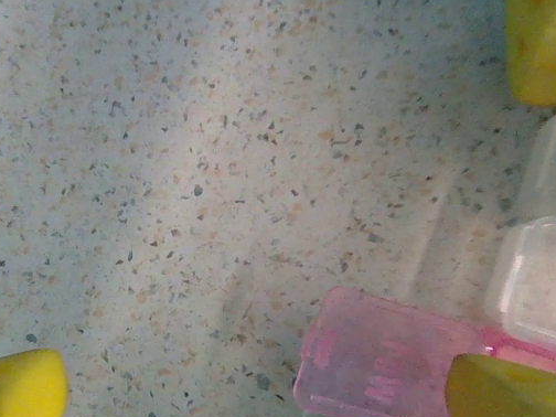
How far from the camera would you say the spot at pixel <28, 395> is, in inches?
3.0 in
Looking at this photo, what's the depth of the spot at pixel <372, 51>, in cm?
13.3 cm
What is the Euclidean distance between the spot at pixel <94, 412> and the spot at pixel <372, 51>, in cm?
14.6 cm
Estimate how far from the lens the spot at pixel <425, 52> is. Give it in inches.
5.1 in
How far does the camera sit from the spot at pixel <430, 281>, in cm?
12.3 cm
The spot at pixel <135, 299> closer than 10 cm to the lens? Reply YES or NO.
NO
